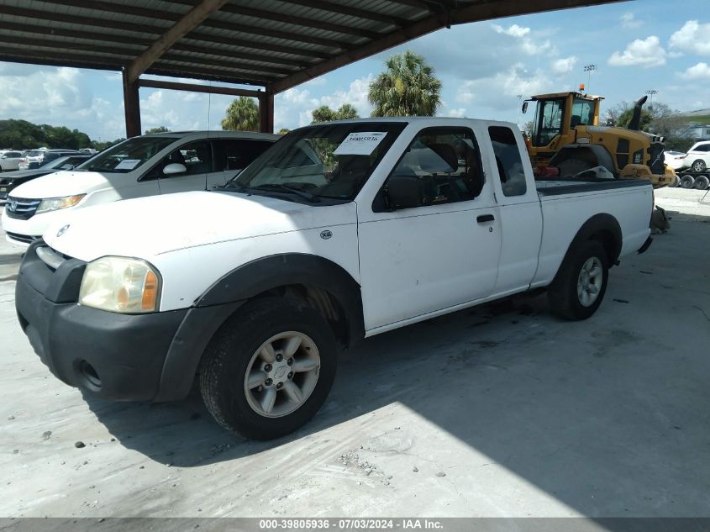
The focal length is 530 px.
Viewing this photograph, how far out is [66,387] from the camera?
3.80 metres

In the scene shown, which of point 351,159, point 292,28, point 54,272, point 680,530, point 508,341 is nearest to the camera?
point 680,530

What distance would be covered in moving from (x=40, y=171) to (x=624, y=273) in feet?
40.5

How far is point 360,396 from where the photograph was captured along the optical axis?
3721 millimetres

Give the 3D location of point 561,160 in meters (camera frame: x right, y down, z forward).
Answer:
(4.96, -2.52, 12.66)

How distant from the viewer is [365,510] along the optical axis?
100 inches

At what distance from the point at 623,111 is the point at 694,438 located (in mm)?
59490

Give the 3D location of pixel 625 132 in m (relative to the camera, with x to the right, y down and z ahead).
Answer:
(6.69, -3.30, 13.06)

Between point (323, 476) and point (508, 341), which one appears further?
point (508, 341)

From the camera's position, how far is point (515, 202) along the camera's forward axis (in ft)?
14.4

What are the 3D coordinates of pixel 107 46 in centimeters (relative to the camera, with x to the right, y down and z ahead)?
(-545, -484, 1166)

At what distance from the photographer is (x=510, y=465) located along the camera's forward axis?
292 cm

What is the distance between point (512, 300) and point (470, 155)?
2427mm

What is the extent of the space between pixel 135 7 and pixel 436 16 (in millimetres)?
5471

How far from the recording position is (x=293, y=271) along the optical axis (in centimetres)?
300

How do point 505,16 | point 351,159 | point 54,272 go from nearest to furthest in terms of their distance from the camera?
point 54,272
point 351,159
point 505,16

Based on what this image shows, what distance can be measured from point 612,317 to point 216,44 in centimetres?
1019

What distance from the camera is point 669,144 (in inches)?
2076

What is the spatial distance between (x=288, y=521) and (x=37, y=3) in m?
10.2

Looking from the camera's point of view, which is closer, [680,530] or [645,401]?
[680,530]

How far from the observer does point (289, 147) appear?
427cm

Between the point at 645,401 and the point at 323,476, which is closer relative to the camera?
the point at 323,476

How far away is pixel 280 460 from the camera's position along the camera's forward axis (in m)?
2.95
